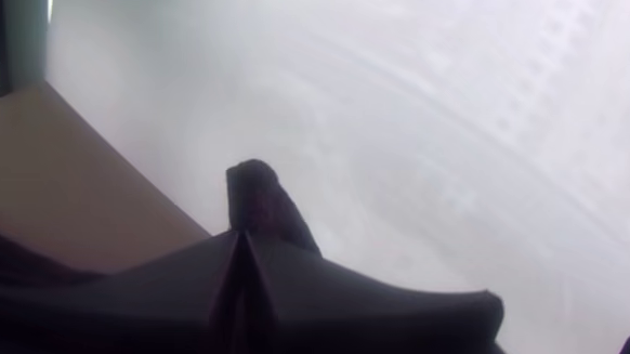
Prompt: Estimate depth: the surface at (120, 211). Answer in a sentence.
Response: From the viewpoint of this photo, the surface at (120, 211) is 428 mm away.

Prompt: Find the depth of the surface at (440, 140). Answer in a sentence.
Response: In camera coordinates, the surface at (440, 140) has a depth of 443 mm.

Prompt: What's the depth to the surface at (244, 40)? Answer in a sentence.
Response: The surface at (244, 40) is at a depth of 514 mm.

Prompt: the surface at (88, 68) or the surface at (57, 96) nearer to camera
Answer in a sentence.
Response: Of the surface at (88, 68) and the surface at (57, 96), the camera is closer to the surface at (57, 96).

Prompt: Depth estimate for the surface at (427, 9), please. Answer in a sentence.
Response: The depth of the surface at (427, 9) is 383 mm.

